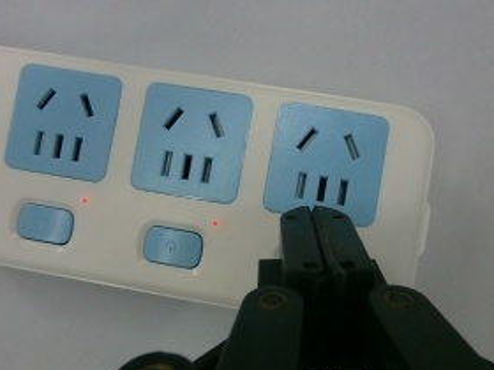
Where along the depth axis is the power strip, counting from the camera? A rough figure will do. Approximately 5 inches.
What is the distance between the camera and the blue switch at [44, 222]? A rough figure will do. Approximately 5 inches.
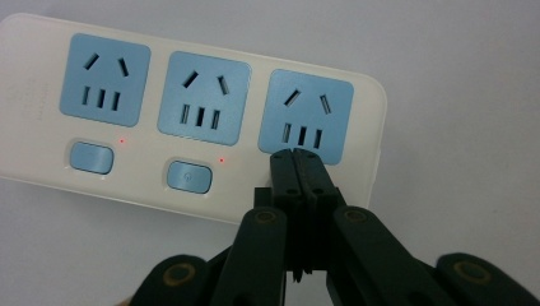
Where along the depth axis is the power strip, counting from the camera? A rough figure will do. Approximately 4 inches.
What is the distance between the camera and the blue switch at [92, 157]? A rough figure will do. Approximately 4 inches.
